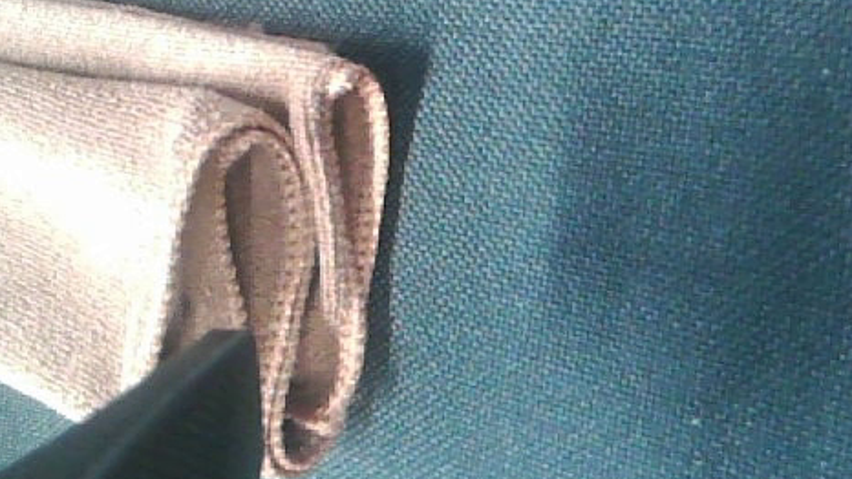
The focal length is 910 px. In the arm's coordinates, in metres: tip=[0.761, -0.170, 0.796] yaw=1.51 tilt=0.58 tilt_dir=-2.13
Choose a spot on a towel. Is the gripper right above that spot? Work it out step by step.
Towel: pixel (183, 174)
Spot straight below the gripper: (664, 325)
Error right in the picture ≈ -0.070 m
Error up in the picture ≈ 0.024 m
Picture right, in the arm's axes = (cos(yaw), sin(yaw)) = (cos(1.51), sin(1.51)) = (0.061, 0.998)
Picture up, in the arm's axes = (-sin(yaw), cos(yaw)) = (-0.998, 0.061)
Move = error right × picture right + error up × picture up = -0.070 × (0.061, 0.998) + 0.024 × (-0.998, 0.061) = (-0.028, -0.068) m
Target = tip + move = (0.761, -0.170) + (-0.028, -0.068) = (0.733, -0.238) m
Length of the move = √((-0.028)² + (-0.068)²) = 0.074 m
Lined up (within 0.02 m)? 0.074 ≥ 0.02, so no
